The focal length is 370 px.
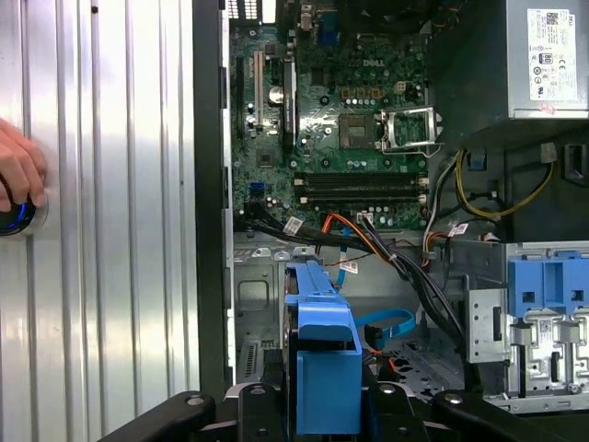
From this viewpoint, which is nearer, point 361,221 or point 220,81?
point 220,81

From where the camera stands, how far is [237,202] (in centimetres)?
42.6

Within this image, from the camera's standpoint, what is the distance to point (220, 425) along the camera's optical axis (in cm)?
10.3

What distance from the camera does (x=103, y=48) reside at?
17.17 inches

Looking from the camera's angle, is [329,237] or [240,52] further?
[240,52]

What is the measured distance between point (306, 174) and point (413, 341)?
9.81 inches

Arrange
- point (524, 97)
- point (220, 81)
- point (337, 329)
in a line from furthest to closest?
point (524, 97), point (220, 81), point (337, 329)

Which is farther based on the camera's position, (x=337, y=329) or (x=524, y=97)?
(x=524, y=97)

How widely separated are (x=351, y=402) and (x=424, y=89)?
42.6 centimetres

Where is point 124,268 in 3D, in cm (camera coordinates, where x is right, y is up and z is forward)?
(-20.2, -5.2, 43.7)

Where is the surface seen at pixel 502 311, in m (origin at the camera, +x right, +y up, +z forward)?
(0.175, -0.072, 0.300)

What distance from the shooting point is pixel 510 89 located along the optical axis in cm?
30.5

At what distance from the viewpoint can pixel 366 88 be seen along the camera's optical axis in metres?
0.439

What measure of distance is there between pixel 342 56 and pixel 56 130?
1.161ft

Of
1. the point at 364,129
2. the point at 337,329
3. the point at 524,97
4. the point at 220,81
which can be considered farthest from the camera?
the point at 364,129

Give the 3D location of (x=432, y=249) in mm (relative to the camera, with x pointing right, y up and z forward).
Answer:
(164, -28, 428)

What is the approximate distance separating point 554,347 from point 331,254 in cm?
21.3

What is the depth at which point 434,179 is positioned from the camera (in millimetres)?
454

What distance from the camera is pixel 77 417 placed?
0.433 metres

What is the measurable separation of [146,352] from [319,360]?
38.9cm

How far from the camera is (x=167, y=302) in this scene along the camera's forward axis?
445 mm

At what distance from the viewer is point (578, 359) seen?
306 millimetres

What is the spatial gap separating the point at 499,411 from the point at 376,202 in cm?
34.2
